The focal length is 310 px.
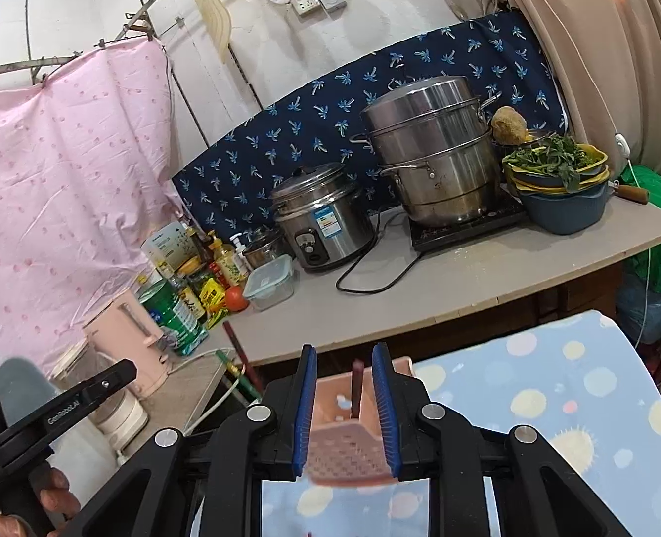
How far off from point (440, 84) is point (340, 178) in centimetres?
37.4

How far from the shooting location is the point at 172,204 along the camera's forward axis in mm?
1130

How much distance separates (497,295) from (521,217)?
0.24 metres

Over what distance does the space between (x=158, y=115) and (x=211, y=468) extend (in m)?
1.32

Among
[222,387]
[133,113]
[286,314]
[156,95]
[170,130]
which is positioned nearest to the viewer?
[222,387]

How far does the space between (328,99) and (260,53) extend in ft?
1.22

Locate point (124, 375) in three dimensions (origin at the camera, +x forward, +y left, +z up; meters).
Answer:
(0.187, 0.161, -0.081)

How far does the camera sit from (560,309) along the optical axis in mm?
572

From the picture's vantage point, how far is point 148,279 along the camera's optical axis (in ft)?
3.08

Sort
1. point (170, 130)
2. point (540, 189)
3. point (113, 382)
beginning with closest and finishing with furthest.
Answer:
point (113, 382) → point (540, 189) → point (170, 130)

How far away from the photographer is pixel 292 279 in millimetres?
917

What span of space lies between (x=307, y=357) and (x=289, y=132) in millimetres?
984

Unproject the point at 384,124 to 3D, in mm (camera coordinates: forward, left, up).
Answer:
(590, -111, 305)

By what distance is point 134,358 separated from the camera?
60.9cm

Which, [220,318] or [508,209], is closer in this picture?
[508,209]

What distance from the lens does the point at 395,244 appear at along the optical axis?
2.662 feet

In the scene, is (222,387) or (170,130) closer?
(222,387)

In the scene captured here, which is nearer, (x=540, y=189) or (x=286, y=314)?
(x=540, y=189)

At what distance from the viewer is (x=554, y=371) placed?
1.008ft

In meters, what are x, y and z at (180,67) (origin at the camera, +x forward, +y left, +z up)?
(0.974, 0.638, 0.848)

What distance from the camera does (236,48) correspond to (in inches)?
36.12

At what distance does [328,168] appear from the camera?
0.78 metres

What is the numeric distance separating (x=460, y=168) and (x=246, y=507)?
0.64m
